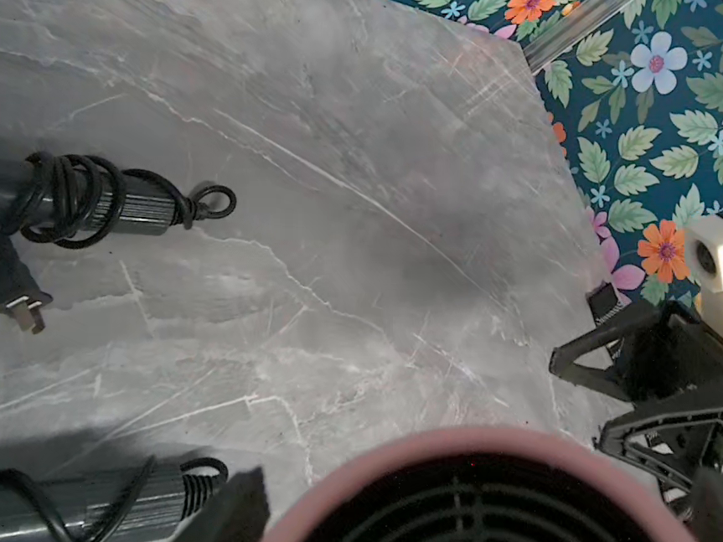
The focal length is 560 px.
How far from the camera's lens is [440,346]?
0.53 m

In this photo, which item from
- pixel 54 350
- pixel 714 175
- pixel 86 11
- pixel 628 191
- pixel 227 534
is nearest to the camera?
pixel 227 534

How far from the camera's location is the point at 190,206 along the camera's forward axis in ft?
1.31

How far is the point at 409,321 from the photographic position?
1.706 feet

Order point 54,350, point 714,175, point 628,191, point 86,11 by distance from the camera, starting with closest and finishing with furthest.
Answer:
point 54,350, point 86,11, point 714,175, point 628,191

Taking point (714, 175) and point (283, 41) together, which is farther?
point (714, 175)

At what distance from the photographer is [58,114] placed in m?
0.40

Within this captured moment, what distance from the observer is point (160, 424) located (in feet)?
1.25

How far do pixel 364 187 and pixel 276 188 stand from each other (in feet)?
0.30

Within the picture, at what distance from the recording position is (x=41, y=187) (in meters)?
0.34

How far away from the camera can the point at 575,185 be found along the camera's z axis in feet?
2.63

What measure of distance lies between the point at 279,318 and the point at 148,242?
10.0cm

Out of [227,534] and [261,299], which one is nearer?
[227,534]

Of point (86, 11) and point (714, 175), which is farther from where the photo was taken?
point (714, 175)

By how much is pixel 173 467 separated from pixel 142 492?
0.02 m

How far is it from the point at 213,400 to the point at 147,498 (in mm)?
81

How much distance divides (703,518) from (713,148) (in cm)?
79.2

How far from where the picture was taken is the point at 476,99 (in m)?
0.71

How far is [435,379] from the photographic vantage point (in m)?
0.52

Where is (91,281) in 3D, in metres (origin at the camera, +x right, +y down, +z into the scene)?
(-0.153, 0.001, 0.384)

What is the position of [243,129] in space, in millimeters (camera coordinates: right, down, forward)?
(-92, -111, 481)

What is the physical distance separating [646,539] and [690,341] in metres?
0.28

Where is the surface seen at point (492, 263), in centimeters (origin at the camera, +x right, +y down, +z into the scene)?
(14.7, -0.8, 61.9)
